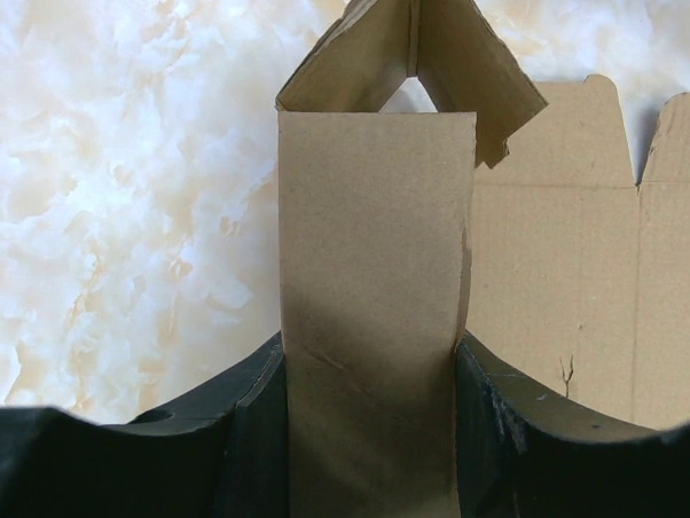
lateral correction for the thin cardboard near 602,275: Right
forward reach from the gripper tips to the thin cardboard near 602,275: 2 inches
